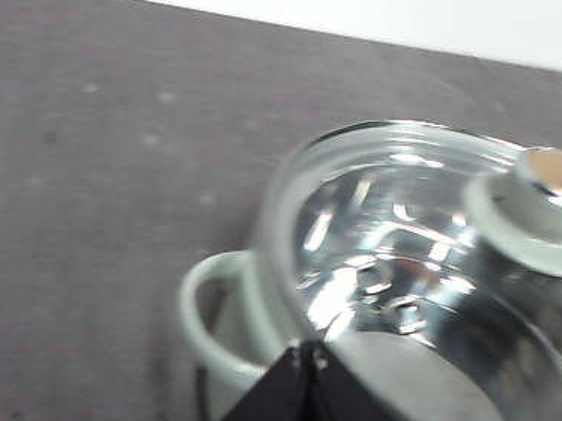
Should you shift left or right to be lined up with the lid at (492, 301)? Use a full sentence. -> In the photo, the lid at (492, 301) is found to the right of the gripper.
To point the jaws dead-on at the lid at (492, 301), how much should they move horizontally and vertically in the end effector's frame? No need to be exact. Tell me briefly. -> Shift 12 cm right and 12 cm down.
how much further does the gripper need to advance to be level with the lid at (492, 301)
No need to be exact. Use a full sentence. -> The lid at (492, 301) lies ahead of the gripper tips, along the gripper axis, by 27 cm.
